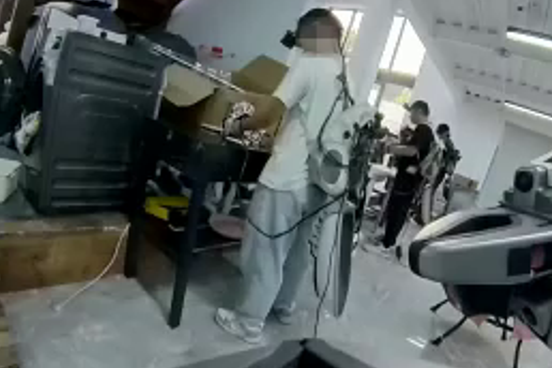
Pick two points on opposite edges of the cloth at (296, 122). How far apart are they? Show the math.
Actual size: about 53.9 cm
Opposite edges: (272, 186), (323, 55)
Apparent size = sqrt((323 - 272)^2 + (186 - 55)^2) = 141 px
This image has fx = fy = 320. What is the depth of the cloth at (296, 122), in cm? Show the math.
Depth = focal length * actual size / apparent size = 320 * 53.9 / 141 = 122.3 cm
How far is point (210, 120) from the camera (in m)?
1.656
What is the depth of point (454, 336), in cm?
181.2
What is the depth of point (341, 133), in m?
1.174
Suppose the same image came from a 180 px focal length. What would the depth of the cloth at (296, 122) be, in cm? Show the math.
Depth = focal length * actual size / apparent size = 180 * 53.9 / 141 = 68.8 cm
